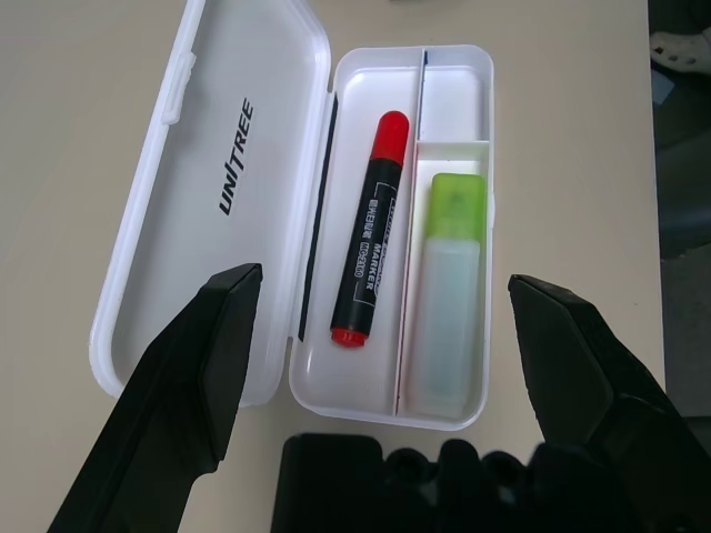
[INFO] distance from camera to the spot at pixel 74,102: 29 centimeters
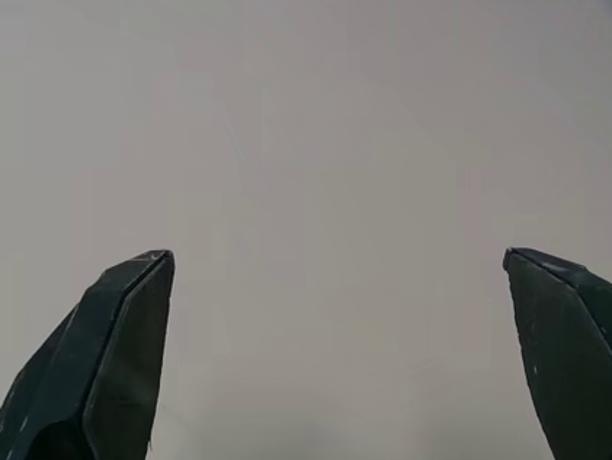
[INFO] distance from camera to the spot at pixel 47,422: 7 centimeters
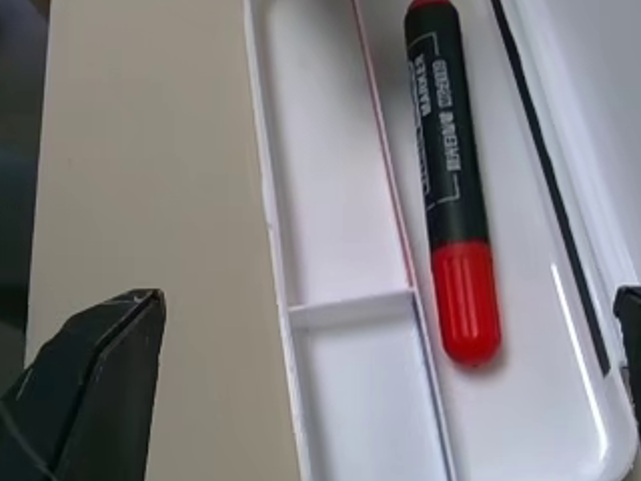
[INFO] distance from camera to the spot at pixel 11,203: 45 centimeters
